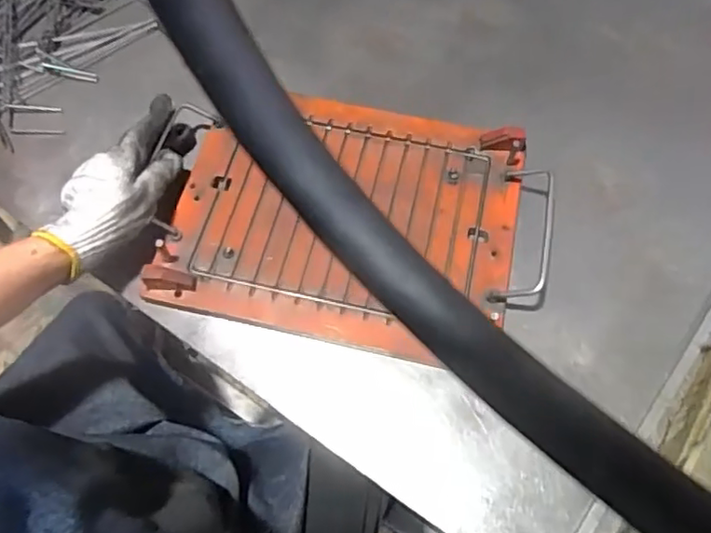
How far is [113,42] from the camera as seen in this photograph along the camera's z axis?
662 mm

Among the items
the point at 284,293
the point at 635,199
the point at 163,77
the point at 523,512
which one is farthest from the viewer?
the point at 163,77

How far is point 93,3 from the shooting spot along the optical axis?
2.251 ft

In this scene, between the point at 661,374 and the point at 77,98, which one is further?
the point at 77,98

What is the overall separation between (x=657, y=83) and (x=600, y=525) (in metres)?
0.452

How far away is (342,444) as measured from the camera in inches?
19.34

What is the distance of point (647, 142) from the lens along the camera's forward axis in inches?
24.07

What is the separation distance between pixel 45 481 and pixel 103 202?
0.794ft

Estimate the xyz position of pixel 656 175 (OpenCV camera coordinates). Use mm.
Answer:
(296, -90, 596)

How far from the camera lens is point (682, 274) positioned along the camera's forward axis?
0.549 metres

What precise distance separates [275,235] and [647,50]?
456 millimetres

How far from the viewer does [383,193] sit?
0.581 m

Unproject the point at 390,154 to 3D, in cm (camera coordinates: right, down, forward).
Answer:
(3.5, -11.1, 59.4)

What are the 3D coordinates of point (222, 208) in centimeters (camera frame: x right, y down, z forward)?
(-12.4, -5.5, 56.5)

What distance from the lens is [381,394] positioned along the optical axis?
0.505 meters

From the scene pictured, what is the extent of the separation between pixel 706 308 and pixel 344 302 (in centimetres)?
31.6

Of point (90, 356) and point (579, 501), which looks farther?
point (90, 356)

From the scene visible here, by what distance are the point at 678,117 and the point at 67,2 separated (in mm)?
679

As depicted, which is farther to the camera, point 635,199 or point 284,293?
point 635,199

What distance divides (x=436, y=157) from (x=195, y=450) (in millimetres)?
360

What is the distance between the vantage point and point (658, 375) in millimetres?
501

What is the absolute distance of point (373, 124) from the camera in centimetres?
60.3

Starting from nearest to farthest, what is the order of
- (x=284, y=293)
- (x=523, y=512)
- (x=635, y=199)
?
(x=523, y=512) < (x=284, y=293) < (x=635, y=199)
